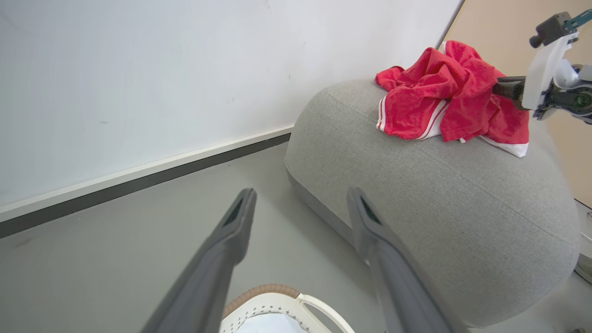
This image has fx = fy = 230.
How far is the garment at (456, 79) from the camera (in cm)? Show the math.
Real size ≈ 16.8 cm
Opposite edges: (447, 141), (462, 43)
Size in pixels = √((462 − 447)² + (141 − 43)²) = 99 px
Distance = focal length × real size ÷ size in pixels = 230 × 16.8 ÷ 99 = 39.0 cm
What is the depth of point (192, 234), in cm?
50.6
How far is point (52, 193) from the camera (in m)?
0.411
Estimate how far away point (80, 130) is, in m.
0.391
